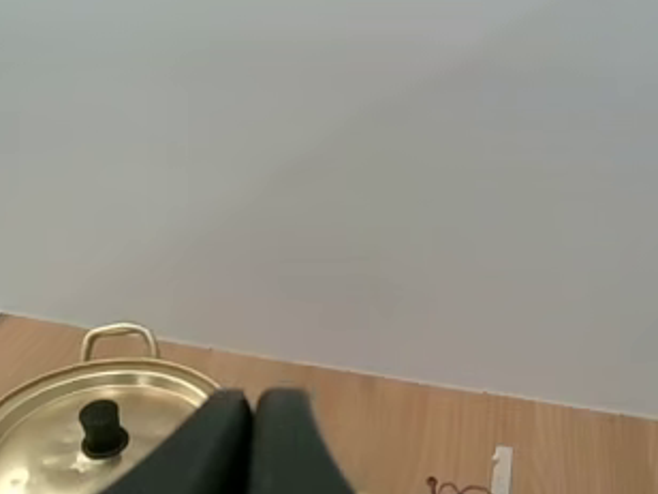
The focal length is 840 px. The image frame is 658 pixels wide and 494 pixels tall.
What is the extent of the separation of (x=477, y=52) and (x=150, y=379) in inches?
11.91

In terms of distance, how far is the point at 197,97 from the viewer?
591 mm

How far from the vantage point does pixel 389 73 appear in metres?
0.542

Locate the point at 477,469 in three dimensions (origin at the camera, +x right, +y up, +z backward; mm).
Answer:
(104, -155, -587)

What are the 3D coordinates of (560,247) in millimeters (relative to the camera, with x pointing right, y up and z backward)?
(163, 0, -580)

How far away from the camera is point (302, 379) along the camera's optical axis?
0.674 m

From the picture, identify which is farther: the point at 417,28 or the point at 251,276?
the point at 251,276

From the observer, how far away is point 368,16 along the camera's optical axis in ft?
1.720

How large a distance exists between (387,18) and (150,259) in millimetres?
287

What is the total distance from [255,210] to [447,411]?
21.2 centimetres

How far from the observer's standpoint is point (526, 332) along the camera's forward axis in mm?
623

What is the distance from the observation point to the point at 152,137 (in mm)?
619

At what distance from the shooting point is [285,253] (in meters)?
0.642

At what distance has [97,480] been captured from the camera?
1.561 feet

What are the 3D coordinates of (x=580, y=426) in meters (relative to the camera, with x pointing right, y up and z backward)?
(0.189, -0.134, -0.626)

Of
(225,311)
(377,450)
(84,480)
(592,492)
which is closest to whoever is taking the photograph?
(84,480)

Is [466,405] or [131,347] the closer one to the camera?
[466,405]

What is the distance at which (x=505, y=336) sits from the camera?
63.0cm

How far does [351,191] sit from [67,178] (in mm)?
230

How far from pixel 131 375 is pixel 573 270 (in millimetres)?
313

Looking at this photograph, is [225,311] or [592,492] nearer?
[592,492]

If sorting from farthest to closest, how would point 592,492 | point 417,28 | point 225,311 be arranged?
point 225,311 → point 592,492 → point 417,28

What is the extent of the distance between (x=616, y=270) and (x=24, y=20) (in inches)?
17.90
